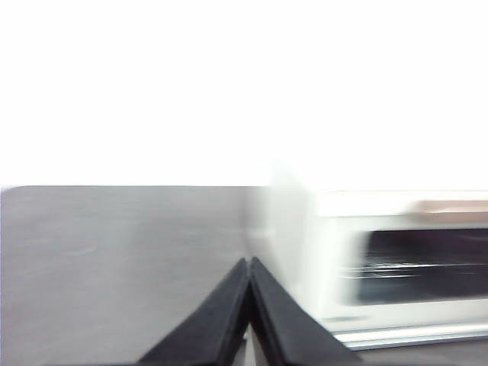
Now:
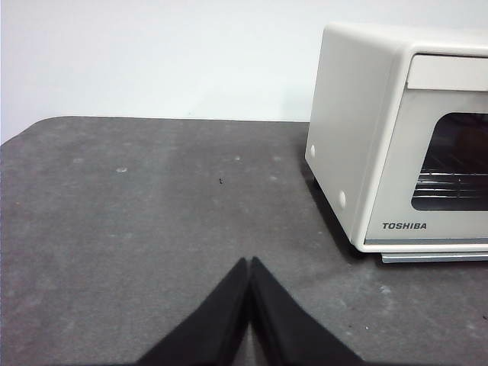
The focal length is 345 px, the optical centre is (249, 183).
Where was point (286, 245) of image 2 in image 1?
hidden
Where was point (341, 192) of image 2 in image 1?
hidden
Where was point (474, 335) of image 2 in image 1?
out of view
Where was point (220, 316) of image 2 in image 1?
on the gripper
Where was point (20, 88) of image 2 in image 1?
out of view
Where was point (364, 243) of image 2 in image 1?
hidden
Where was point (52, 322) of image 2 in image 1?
out of view
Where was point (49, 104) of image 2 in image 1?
out of view
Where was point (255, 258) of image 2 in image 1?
on the gripper
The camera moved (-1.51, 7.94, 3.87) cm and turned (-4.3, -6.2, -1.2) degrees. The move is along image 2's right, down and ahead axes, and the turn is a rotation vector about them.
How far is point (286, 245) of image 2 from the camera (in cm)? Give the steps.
Match in image 1: hidden, so can't triangulate
Depth by eye ≈ 36.7 cm
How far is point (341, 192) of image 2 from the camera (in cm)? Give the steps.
Match in image 1: hidden, so can't triangulate
Depth by eye ≈ 35.1 cm
